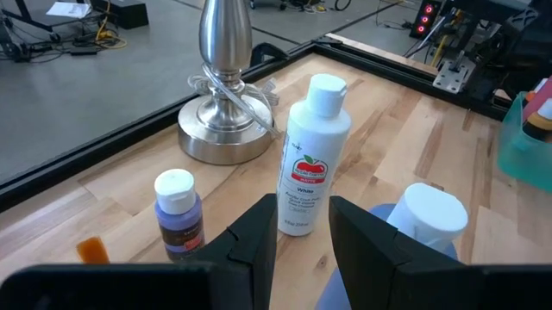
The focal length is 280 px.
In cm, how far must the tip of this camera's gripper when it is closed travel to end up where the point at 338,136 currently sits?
10.8

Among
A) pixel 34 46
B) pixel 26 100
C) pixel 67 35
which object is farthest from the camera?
pixel 67 35

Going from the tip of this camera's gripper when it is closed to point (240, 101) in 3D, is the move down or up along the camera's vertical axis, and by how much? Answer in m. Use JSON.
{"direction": "up", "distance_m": 0.086}

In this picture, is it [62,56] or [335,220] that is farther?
[62,56]

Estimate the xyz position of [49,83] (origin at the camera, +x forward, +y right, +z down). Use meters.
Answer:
(1.907, -1.579, -0.509)

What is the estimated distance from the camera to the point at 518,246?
313 mm

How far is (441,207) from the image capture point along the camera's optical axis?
119 mm

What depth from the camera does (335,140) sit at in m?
0.208

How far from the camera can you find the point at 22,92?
179.5cm

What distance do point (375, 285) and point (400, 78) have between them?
0.618 metres

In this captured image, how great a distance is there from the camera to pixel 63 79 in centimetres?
196.4

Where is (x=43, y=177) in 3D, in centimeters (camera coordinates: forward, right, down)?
(28.8, -24.4, 2.1)

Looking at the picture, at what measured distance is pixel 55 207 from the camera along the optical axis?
0.916 feet

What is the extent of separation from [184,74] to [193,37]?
792 mm

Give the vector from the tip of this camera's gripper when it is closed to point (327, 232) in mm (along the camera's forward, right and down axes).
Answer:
(188, 42, 60)

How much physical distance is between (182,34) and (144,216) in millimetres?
2994

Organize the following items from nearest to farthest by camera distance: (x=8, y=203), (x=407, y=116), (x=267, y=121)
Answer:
(x=8, y=203), (x=267, y=121), (x=407, y=116)

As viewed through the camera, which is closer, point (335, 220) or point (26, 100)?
point (335, 220)

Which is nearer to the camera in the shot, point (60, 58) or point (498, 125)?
point (498, 125)

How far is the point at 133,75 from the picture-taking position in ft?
6.964

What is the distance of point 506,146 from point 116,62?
2571 millimetres

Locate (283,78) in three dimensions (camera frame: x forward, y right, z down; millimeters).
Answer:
(553, 10, -156)

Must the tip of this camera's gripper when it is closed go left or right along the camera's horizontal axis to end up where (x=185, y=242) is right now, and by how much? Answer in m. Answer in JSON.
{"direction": "left", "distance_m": 0.083}

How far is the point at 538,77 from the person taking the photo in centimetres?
50.5

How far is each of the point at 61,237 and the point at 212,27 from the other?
0.249 meters

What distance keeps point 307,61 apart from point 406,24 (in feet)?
13.592

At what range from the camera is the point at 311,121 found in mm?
205
